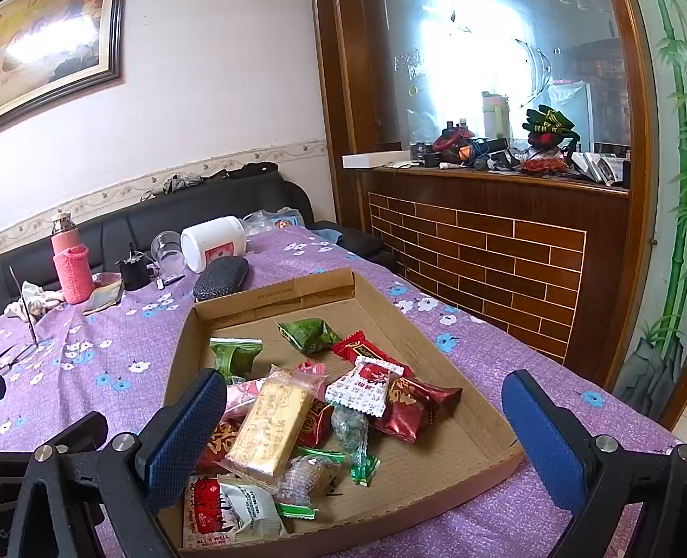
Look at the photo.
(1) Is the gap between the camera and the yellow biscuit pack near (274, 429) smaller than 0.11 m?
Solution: no
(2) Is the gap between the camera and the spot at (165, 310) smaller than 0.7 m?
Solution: yes
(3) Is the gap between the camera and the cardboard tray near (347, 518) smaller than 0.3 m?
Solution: yes
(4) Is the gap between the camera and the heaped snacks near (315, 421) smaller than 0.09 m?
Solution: no
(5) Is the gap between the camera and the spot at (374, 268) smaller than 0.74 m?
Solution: yes
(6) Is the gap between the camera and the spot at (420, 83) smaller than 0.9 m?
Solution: no
